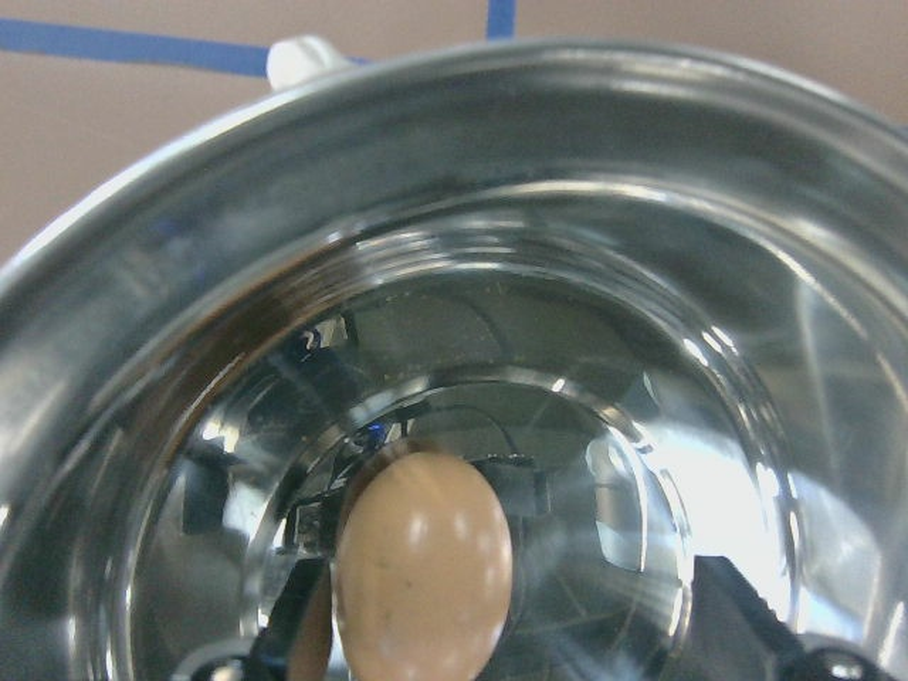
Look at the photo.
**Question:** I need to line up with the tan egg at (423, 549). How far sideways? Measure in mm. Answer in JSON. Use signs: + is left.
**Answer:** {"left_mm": 22}

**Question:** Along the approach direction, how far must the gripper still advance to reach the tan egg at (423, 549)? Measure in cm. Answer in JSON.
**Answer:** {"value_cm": 1.8}

